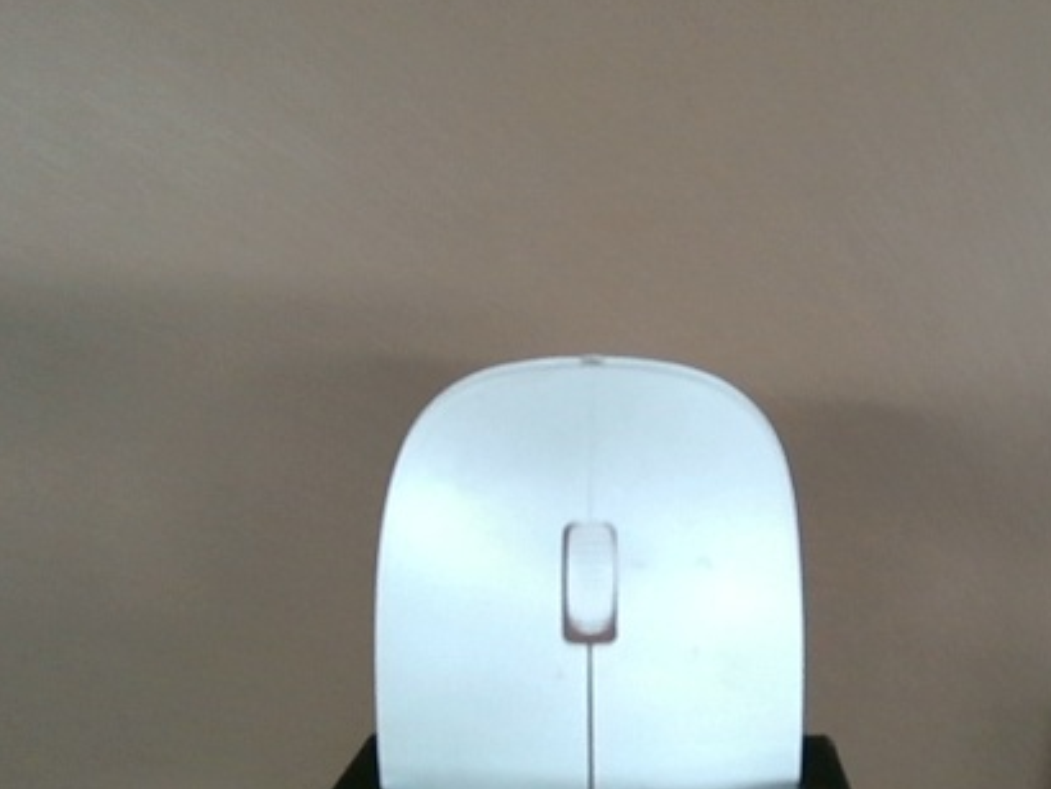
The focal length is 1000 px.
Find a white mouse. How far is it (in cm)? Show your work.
Location: (588, 595)
Edge pixels: (378, 701), (801, 701)
Apparent size = 801 - 378 = 423 px
True size ~ 5.6 cm
Depth = focal length * true size / apparent size = 1000 * 5.6 / 423 = 13.2 cm
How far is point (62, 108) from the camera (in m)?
0.20
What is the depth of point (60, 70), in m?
0.20
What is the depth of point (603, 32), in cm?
19.5
